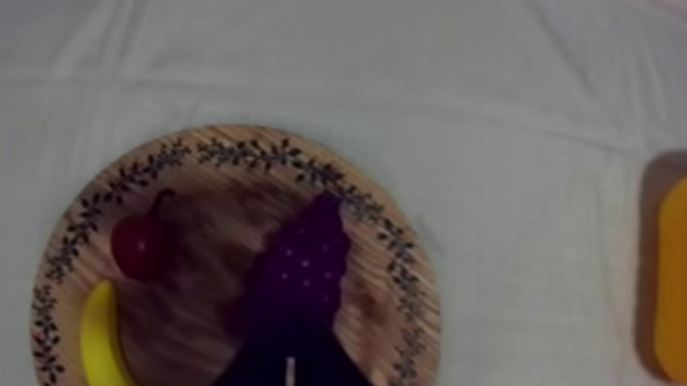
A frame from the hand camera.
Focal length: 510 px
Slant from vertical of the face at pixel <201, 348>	87°
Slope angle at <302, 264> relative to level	13°
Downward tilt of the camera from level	76°
